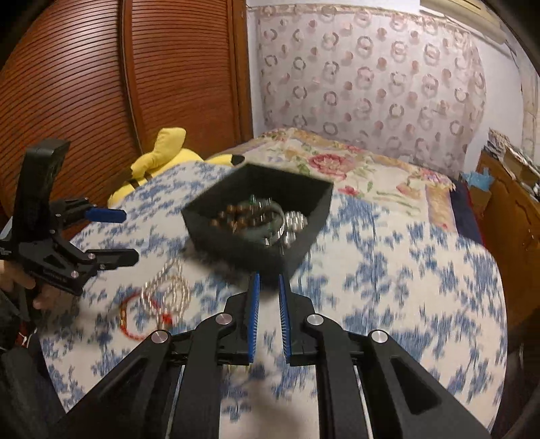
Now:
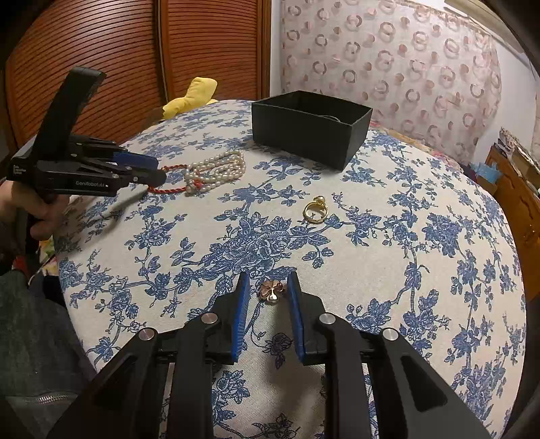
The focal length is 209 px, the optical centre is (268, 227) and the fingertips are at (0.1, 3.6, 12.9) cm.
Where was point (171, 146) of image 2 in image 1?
[122, 245]
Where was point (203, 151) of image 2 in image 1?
[146, 260]
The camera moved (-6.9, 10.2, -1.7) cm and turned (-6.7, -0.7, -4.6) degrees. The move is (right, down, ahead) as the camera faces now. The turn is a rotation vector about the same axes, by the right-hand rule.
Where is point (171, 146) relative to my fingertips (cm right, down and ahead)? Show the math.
Same point in image 1: (122, 245)
Lens distortion: too large to triangulate
Depth: about 27.3 cm
Right of the camera: about -14.6 cm
Down from the camera: about -12.2 cm
From the fingertips = (right, down, depth) - fingertips = (-14.6, -12.2, 27.3) - (0.1, 3.6, 12.9) = (-14.7, -15.8, 14.4) cm
Is that point where the fingertips would close? no
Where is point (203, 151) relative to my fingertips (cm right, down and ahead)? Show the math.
Same point in image 1: (146, 260)
Lens distortion: too large to triangulate
Depth: about 25.5 cm
Right of the camera: about -8.7 cm
Down from the camera: about -10.2 cm
From the fingertips = (right, down, depth) - fingertips = (-8.7, -10.2, 25.5) - (0.1, 3.6, 12.9) = (-8.8, -13.8, 12.6) cm
Is that point where the fingertips would close? no
